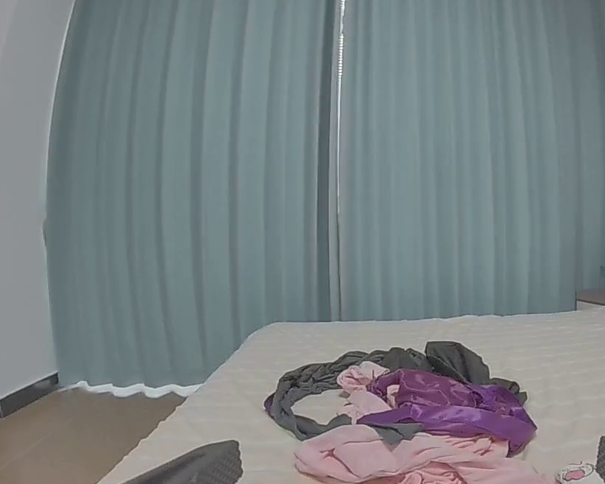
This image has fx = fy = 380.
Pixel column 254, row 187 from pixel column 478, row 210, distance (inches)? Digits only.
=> 44.5
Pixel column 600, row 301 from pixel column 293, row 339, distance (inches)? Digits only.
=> 64.6
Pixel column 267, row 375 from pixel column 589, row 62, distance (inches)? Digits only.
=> 93.3
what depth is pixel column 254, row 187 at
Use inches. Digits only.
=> 75.1
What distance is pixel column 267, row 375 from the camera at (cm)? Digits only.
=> 95.0
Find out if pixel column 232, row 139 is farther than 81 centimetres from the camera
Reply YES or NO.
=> YES
